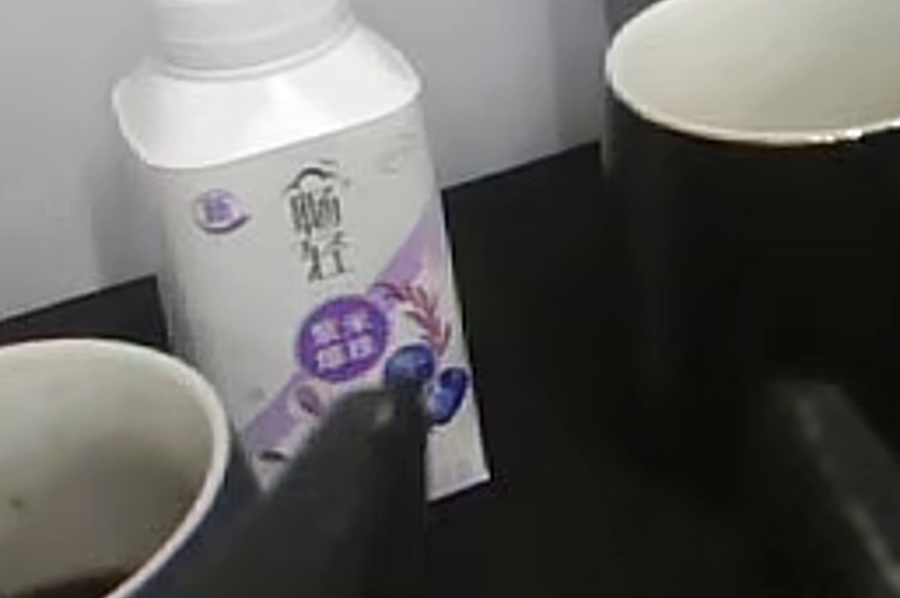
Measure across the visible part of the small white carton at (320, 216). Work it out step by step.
Actual span: about 5.5 cm
Endpoints: (160, 247), (439, 194)
Apparent span = sqrt((439 - 160)^2 + (247 - 194)^2) = 284 px
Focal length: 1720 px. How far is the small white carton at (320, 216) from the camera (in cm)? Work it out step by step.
Depth = focal length * actual span / apparent span = 1720 * 5.5 / 284 = 33.3 cm
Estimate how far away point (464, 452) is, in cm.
36.4
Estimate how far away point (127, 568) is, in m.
0.290
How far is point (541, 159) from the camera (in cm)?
50.4
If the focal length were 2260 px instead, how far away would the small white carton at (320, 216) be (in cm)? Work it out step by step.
Depth = focal length * actual span / apparent span = 2260 * 5.5 / 284 = 43.8 cm
